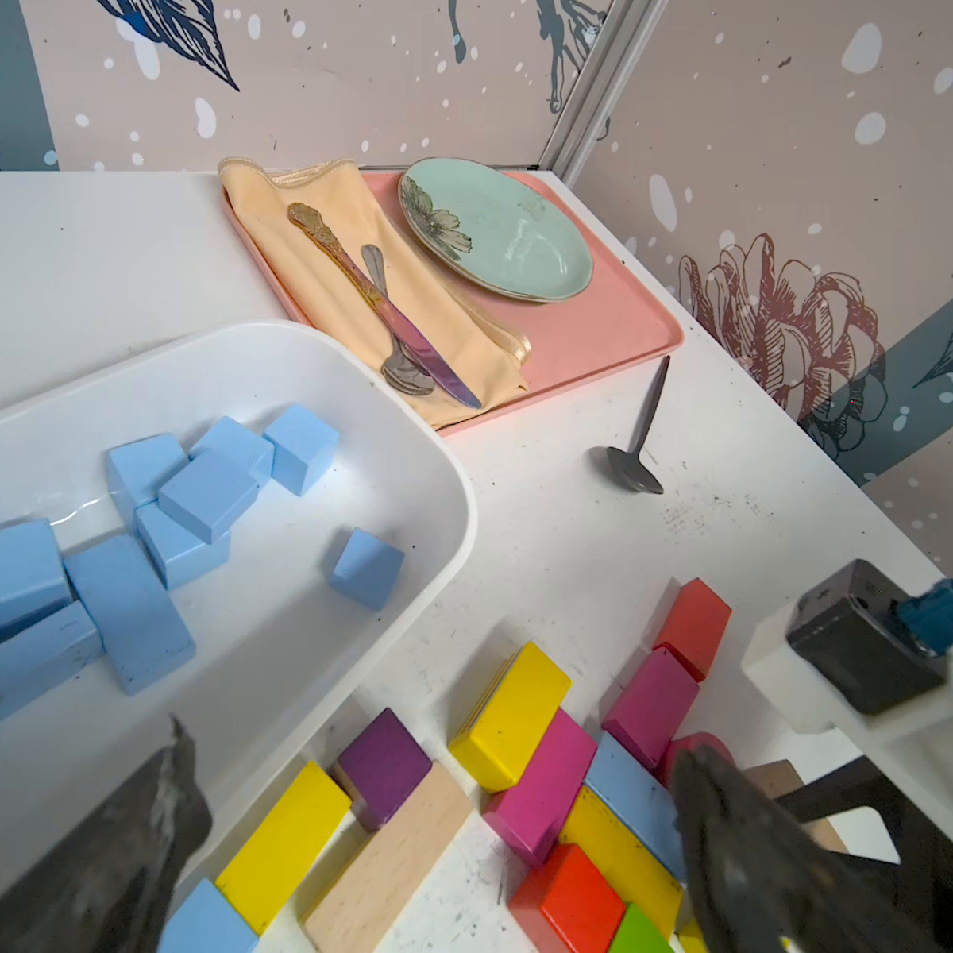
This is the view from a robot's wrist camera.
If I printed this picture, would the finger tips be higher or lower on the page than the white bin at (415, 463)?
lower
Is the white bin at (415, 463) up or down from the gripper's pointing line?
down
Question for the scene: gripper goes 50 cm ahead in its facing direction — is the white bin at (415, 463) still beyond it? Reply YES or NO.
NO
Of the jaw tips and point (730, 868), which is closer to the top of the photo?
the jaw tips
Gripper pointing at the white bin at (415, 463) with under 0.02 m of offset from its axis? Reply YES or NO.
NO
